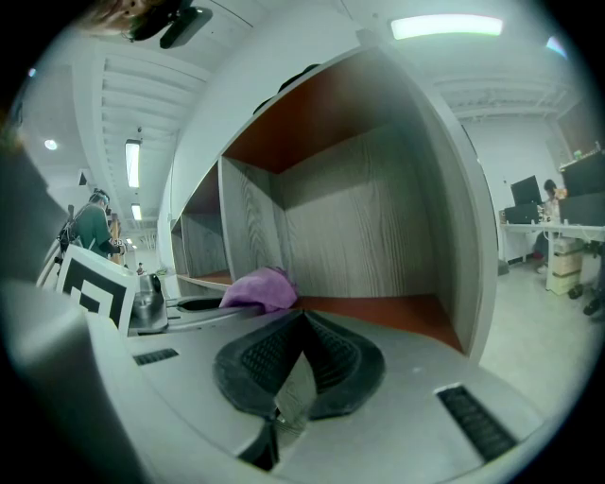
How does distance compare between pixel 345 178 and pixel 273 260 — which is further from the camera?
pixel 273 260

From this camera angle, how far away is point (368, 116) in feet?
0.52

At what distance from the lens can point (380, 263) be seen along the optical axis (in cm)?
20.3

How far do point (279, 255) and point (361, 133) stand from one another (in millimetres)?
266

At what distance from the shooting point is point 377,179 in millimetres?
196

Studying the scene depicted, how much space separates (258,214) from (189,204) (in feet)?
0.85

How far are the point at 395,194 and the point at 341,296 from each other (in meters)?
0.19

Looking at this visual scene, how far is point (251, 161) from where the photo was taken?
233mm

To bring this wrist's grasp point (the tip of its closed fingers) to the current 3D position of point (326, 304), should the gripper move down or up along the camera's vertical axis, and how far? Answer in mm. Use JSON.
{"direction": "down", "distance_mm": 59}

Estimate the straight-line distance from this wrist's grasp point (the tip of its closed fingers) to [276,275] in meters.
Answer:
0.08

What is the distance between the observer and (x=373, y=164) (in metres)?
0.20

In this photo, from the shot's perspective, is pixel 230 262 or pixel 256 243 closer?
pixel 230 262

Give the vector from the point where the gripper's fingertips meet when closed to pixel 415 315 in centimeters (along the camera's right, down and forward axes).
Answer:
(14.0, 3.8, 2.2)

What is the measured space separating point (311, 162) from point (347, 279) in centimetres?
22.8

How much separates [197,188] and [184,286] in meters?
0.56

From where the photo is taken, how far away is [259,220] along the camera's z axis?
246 mm

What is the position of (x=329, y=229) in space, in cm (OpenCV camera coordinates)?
(4.8, -1.6, 24.8)

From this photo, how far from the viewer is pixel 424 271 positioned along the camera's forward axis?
16.6 centimetres

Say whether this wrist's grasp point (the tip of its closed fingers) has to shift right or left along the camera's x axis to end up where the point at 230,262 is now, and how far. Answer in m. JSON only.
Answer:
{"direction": "left", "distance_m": 0.097}

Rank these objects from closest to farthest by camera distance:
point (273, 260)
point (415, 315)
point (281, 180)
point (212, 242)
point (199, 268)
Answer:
point (415, 315)
point (273, 260)
point (281, 180)
point (199, 268)
point (212, 242)

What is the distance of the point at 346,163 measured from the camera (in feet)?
0.72

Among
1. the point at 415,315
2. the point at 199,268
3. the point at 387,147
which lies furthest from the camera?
the point at 199,268

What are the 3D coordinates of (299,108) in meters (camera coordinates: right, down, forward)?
(-0.004, -0.160, 0.139)

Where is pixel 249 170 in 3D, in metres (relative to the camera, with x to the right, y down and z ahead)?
(-0.098, -0.124, 0.239)

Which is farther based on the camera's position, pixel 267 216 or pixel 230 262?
pixel 267 216

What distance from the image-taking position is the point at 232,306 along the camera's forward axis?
13.8 centimetres

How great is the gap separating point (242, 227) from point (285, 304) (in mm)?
133
